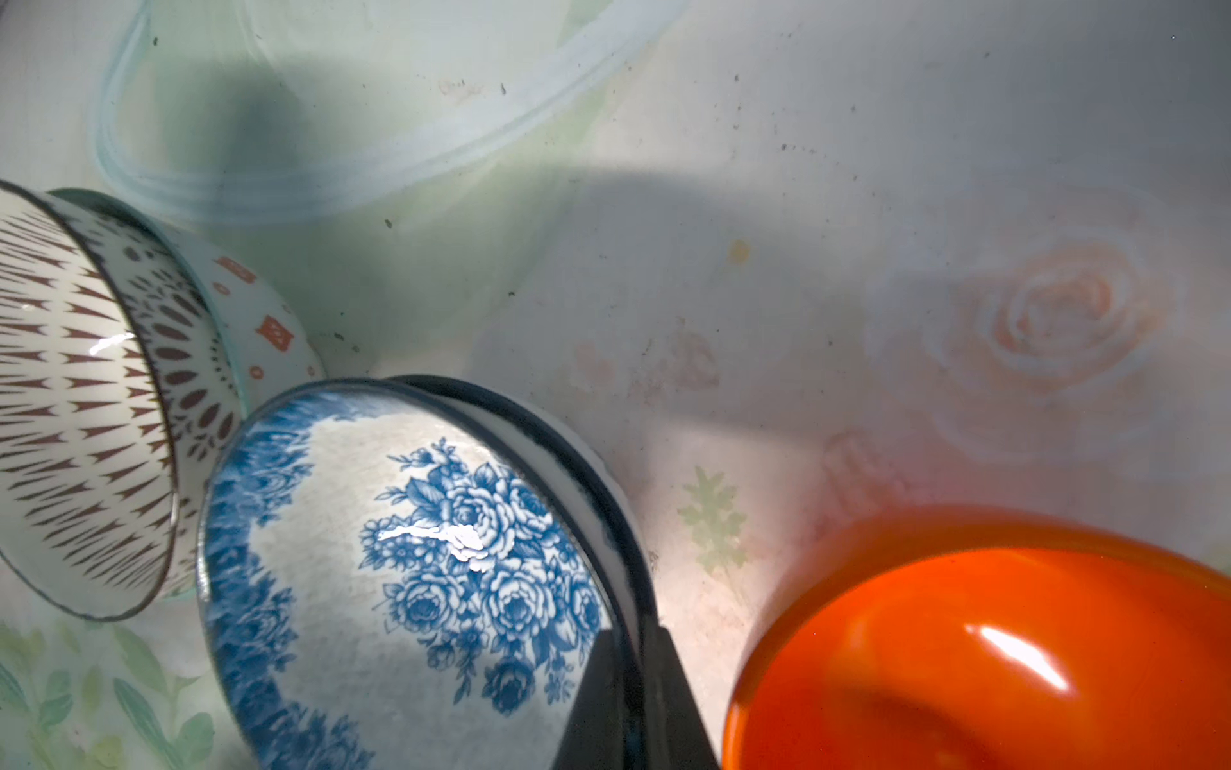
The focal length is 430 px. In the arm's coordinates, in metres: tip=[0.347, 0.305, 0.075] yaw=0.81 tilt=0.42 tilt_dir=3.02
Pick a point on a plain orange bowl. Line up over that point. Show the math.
Plain orange bowl: pixel (976, 637)
Going straight down, the gripper lands at: (667, 527)
Error right in the image ≈ 0.089 m
Error up in the image ≈ -0.014 m
Image right, in the arm's axes = (cos(yaw), sin(yaw)) = (cos(0.81), sin(0.81)) = (0.689, 0.724)
Image up, in the arm's axes = (-sin(yaw), cos(yaw)) = (-0.724, 0.689)
Move = error right × image right + error up × image up = 0.089 × (0.689, 0.724) + (-0.014) × (-0.724, 0.689) = (0.071, 0.055) m
Target = tip + move = (0.347, 0.305) + (0.071, 0.055) = (0.418, 0.360) m
Length of the move = √(0.071² + 0.055²) = 0.090 m
Lined up before the move (within 0.02 m)? 0.090 ≥ 0.02, so no
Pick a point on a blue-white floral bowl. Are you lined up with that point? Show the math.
Blue-white floral bowl: pixel (408, 605)
Going straight down, the gripper lands at: (667, 527)
Error right in the image ≈ -0.074 m
Error up in the image ≈ -0.014 m
Image right, in the arm's axes = (cos(yaw), sin(yaw)) = (cos(0.81), sin(0.81)) = (0.689, 0.724)
Image up, in the arm's axes = (-sin(yaw), cos(yaw)) = (-0.724, 0.689)
Move = error right × image right + error up × image up = -0.074 × (0.689, 0.724) + (-0.014) × (-0.724, 0.689) = (-0.041, -0.063) m
Target = tip + move = (0.347, 0.305) + (-0.041, -0.063) = (0.306, 0.242) m
Length of the move = √((-0.041)² + (-0.063)²) = 0.075 m
Lined up (within 0.02 m)? 0.075 ≥ 0.02, so no
